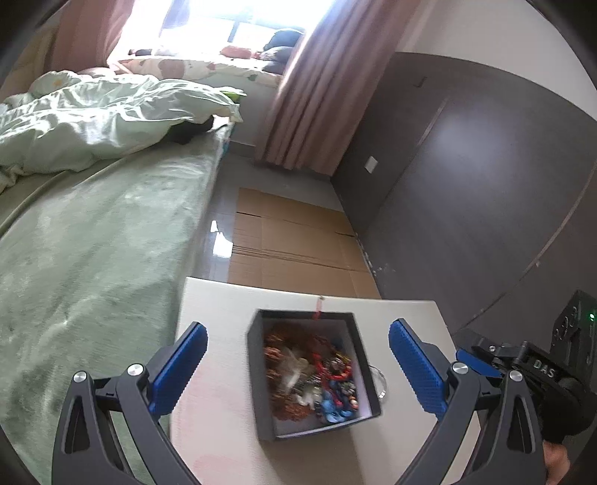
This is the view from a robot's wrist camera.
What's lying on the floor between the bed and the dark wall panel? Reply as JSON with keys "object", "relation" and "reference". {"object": "flattened cardboard", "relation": "on", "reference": "floor"}
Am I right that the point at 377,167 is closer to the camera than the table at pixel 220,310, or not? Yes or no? no
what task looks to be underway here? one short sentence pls A gripper with blue pads is being held over an open box of beads and jewelry, probably to pick something out or move the box.
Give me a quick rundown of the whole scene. It's a bedroom seen from a gripper camera, with a bed in pale green bedding on the left and a bright window with pinkish-brown curtains at the back. A white table in front holds an open dark box of colorful beads and jewelry. Dark paneling covers the lower part of the right wall, and a second device with a hand near it shows at the right edge.
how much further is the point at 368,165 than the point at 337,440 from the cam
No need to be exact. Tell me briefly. The point at 368,165 sits 112 centimeters further back.
